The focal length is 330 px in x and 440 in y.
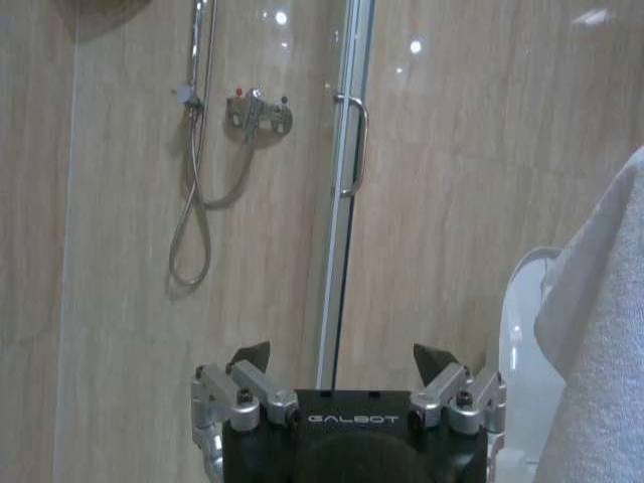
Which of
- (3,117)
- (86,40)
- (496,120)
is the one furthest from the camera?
(496,120)

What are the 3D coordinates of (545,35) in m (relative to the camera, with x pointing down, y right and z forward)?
(-0.554, 0.768, 1.154)

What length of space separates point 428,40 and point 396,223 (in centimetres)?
48.0

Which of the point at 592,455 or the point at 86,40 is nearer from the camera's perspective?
the point at 592,455

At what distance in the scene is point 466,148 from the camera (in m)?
1.15

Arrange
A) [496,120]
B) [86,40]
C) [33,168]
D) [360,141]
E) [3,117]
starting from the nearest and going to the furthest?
1. [360,141]
2. [3,117]
3. [33,168]
4. [86,40]
5. [496,120]

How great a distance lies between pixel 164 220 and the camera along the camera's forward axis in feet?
3.45

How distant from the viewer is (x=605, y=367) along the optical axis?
0.30 metres

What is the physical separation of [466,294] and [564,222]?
16.42 inches

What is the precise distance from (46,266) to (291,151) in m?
0.77

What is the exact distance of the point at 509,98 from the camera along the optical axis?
1.16m

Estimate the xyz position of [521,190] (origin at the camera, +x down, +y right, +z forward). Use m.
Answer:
(-0.147, 0.695, 1.174)

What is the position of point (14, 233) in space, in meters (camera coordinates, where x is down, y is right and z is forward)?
(-0.022, -0.813, 0.846)

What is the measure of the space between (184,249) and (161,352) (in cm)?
26.7

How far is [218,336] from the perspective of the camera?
3.564ft

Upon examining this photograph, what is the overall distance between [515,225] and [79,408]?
5.070ft

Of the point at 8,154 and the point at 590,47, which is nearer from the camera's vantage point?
the point at 8,154

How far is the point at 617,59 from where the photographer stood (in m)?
1.18

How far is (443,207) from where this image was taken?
3.759 feet

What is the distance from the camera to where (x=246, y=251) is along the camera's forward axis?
1083 millimetres

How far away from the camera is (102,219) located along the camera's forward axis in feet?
3.38

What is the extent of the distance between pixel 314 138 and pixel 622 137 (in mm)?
1129
